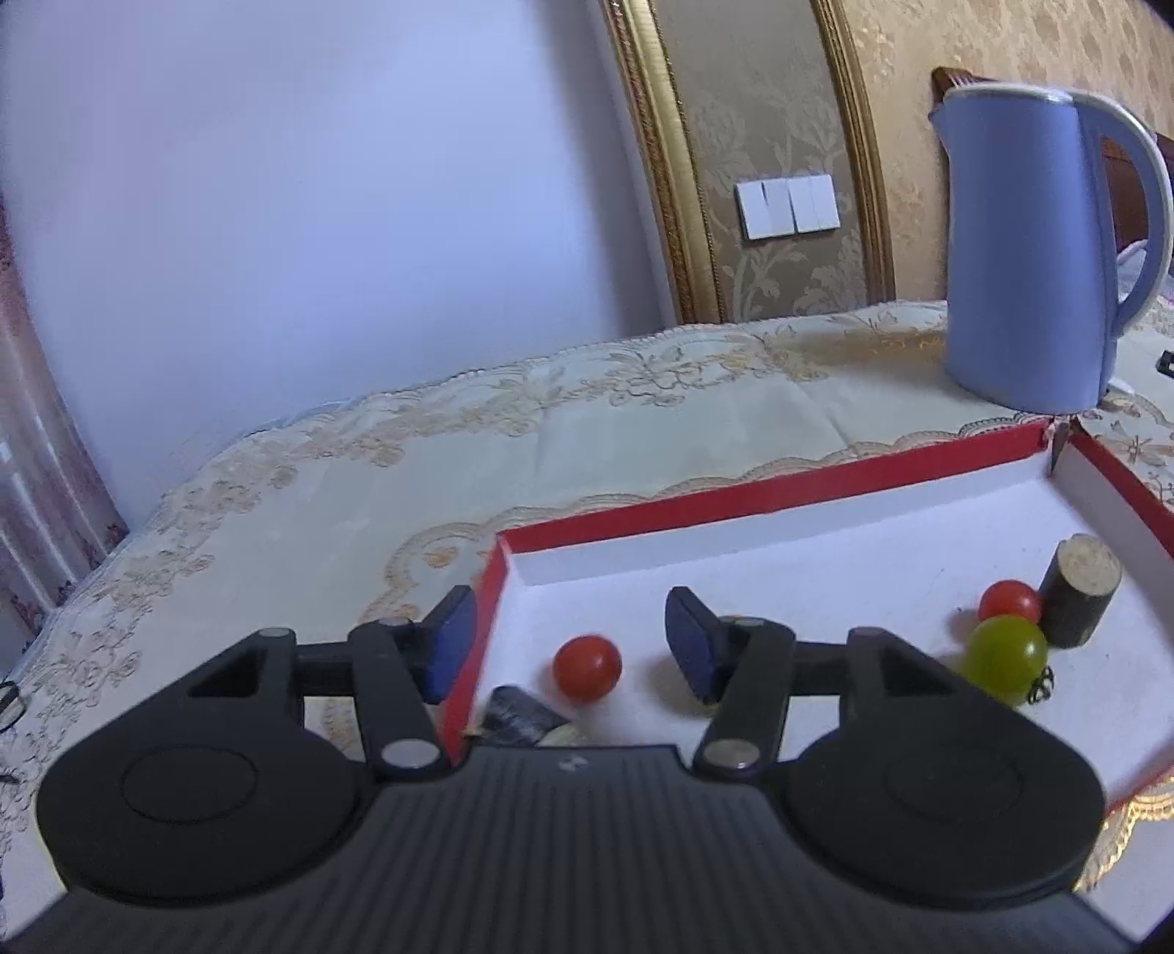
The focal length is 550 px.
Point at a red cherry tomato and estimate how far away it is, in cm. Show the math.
Pixel: (588, 664)
Opposite edges: (557, 683), (619, 652)
Size in the image = sqrt((619 - 557)^2 + (683 - 652)^2) = 69 px
True size: about 2.6 cm
Distance from the camera = focal length * true size / size in the image = 550 * 2.6 / 69 = 20.7 cm
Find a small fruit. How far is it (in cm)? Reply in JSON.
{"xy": [1004, 657], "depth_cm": 13.0}
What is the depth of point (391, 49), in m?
0.644
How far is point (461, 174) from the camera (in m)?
0.756
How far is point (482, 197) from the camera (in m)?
0.776
